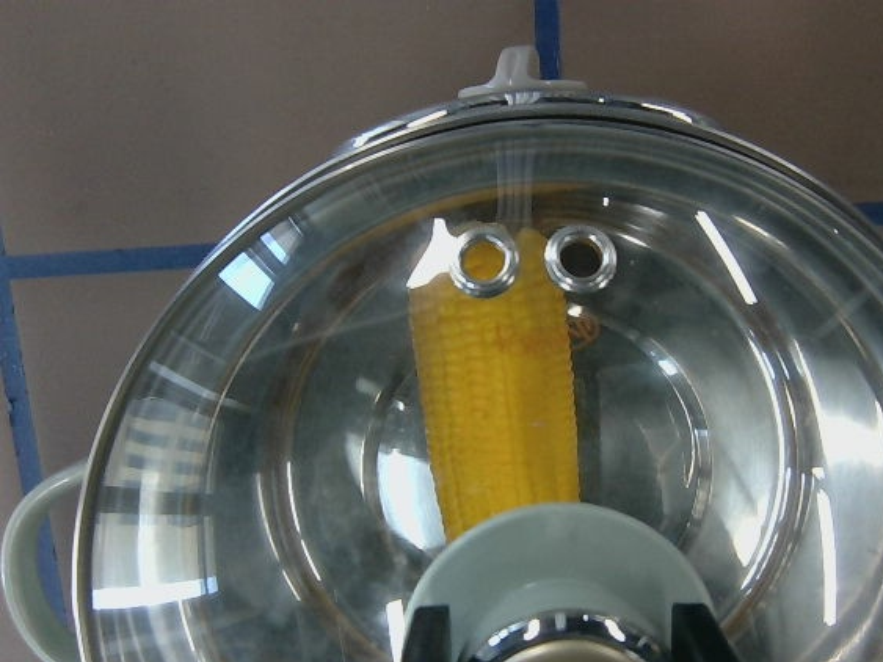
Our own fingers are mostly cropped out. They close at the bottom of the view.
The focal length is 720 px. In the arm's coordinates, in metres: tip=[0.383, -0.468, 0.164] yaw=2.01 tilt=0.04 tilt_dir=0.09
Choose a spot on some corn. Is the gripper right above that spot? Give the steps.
Corn: pixel (493, 356)
Where the gripper would land: (560, 644)
Gap right in the picture: about -0.016 m
Gap up in the picture: about 0.057 m
Picture right, in the arm's axes = (cos(yaw), sin(yaw)) = (cos(2.01), sin(2.01)) = (-0.425, 0.905)
Picture up, in the arm's axes = (-sin(yaw), cos(yaw)) = (-0.905, -0.425)
Move = gap right * picture right + gap up * picture up = -0.016 * (-0.425, 0.905) + 0.057 * (-0.905, -0.425) = (-0.045, -0.039) m
Target = tip + move = (0.383, -0.468) + (-0.045, -0.039) = (0.338, -0.507) m
Distance to move = sqrt((-0.045)^2 + (-0.039)^2) = 0.060 m
Lined up (within 0.02 m)? 0.060 >= 0.02, so no
